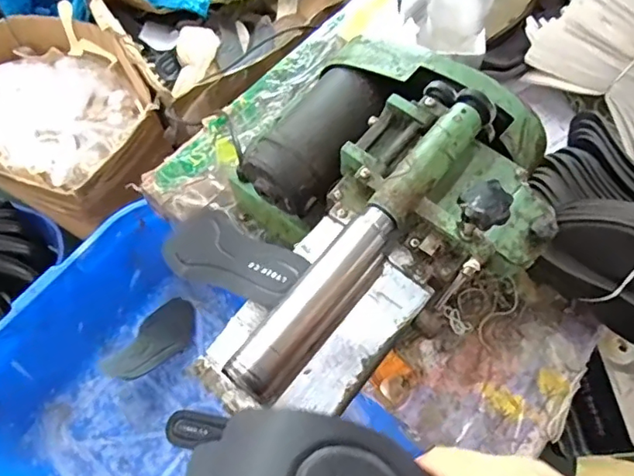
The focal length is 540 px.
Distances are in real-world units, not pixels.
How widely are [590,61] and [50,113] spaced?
1035 millimetres

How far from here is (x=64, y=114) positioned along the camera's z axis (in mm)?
1160

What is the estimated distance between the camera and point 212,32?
1.298 m

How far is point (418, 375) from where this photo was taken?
2.116 feet

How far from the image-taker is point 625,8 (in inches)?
26.94

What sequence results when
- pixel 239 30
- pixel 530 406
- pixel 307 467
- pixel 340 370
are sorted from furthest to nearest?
pixel 239 30
pixel 530 406
pixel 340 370
pixel 307 467

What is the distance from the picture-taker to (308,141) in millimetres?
549

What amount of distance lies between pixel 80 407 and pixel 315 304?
0.636 meters

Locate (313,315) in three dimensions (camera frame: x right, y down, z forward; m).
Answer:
(-0.003, 0.062, 0.429)

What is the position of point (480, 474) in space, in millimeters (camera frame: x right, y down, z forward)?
(91, 131, 299)

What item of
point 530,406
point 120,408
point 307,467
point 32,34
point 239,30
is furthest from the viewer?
point 239,30

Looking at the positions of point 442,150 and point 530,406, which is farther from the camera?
point 530,406

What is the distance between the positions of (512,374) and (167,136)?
83.3cm

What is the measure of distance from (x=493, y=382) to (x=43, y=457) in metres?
0.679

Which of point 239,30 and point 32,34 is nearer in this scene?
point 32,34

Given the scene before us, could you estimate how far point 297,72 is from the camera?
33.23 inches

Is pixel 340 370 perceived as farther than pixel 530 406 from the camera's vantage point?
No

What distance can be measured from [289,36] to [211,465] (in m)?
0.968

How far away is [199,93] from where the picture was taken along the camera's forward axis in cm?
101.1

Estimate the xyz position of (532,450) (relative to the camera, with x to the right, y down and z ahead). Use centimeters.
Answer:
(24.7, 24.4, 61.7)

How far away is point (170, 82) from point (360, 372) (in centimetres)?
94.7

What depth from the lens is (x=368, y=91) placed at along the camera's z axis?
57.8 centimetres

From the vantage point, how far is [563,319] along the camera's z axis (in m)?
0.681
